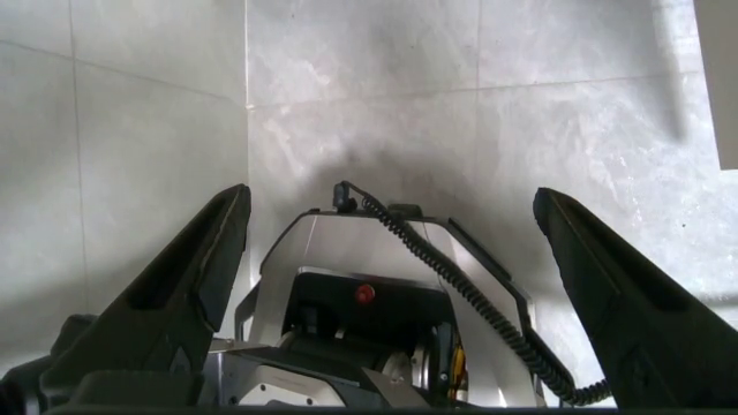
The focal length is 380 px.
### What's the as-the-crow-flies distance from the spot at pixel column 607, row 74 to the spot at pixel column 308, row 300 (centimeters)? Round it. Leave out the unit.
63

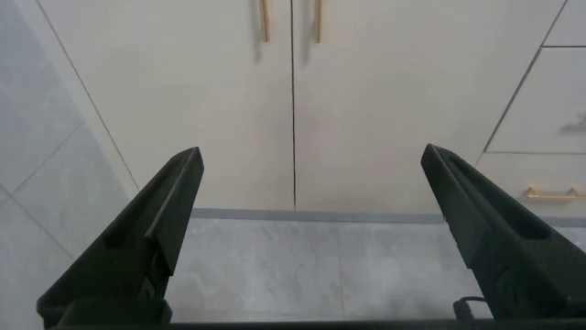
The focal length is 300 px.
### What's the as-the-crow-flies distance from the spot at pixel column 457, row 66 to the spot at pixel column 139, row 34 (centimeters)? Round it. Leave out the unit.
54

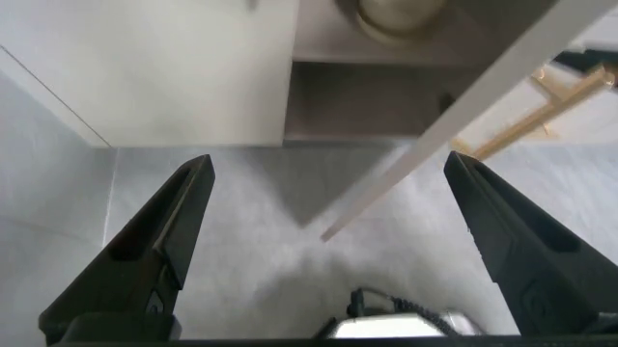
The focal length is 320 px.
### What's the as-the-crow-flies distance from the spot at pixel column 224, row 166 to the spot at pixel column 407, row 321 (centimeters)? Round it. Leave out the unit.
60

